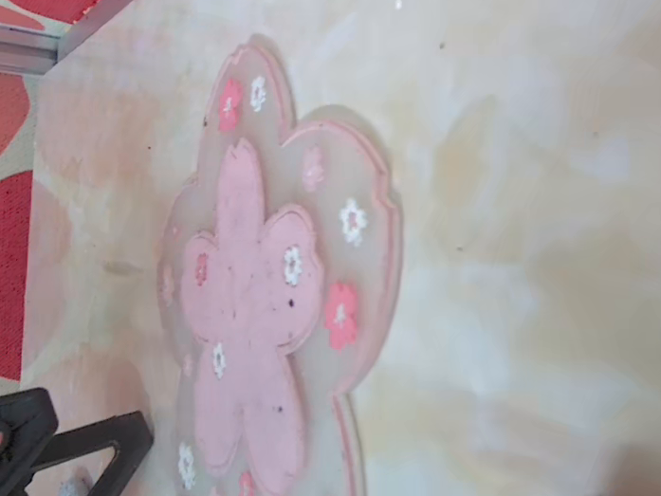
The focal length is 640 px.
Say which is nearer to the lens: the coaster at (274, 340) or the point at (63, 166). the coaster at (274, 340)
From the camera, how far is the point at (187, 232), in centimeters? 25.2 centimeters
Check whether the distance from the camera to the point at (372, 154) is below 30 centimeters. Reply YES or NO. YES
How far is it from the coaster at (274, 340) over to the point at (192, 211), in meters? 0.078 meters
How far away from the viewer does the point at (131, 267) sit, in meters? 0.317 meters
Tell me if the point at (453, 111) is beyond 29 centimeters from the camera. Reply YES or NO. NO
